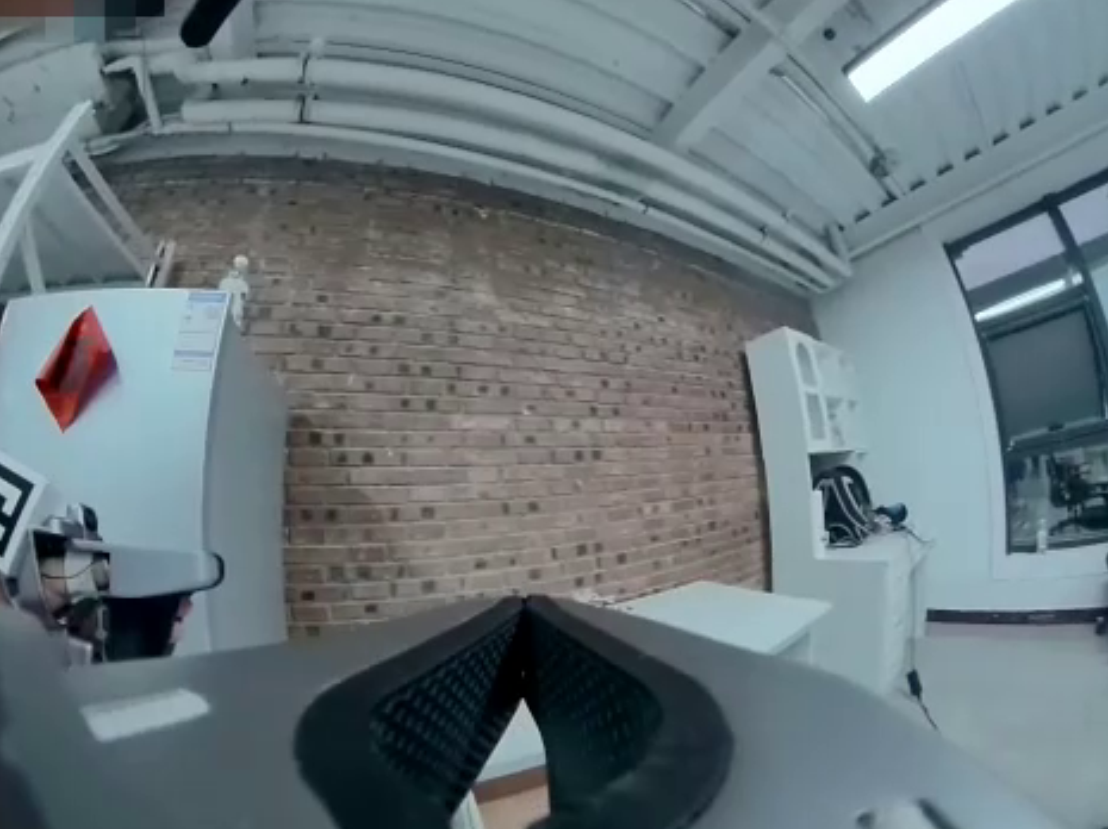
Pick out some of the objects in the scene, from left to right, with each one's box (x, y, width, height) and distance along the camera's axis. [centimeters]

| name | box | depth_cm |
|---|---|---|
| white figurine | [219, 255, 31, 76] | 61.6 |
| black backpack | [815, 465, 62, 83] | 144.9 |

